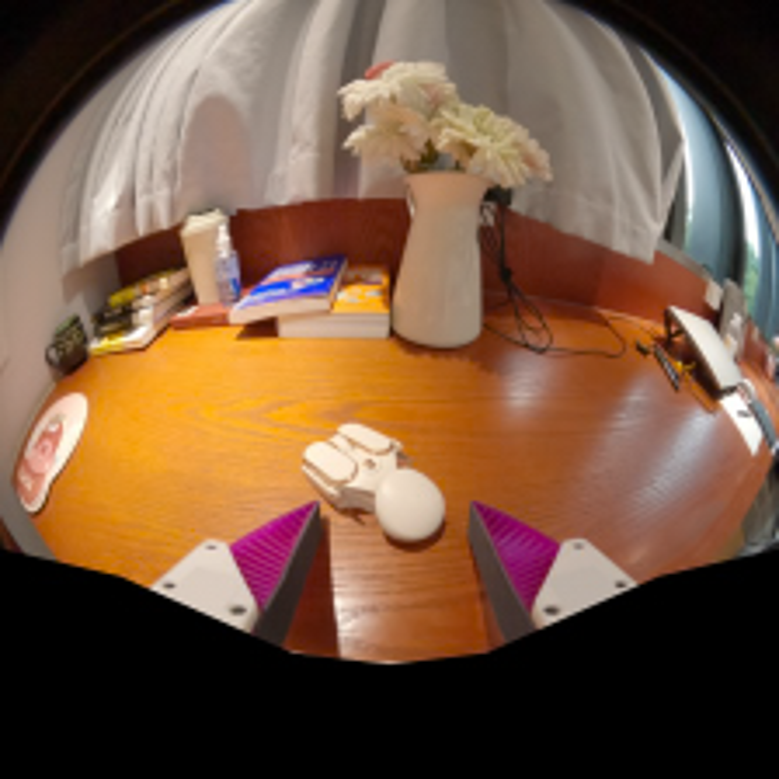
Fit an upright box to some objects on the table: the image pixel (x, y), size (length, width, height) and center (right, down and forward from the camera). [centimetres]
1. white plastic gadget: [359, 467], [10.3, 5.8, 3.4], [-0.9, 6.5, 20.2] cm

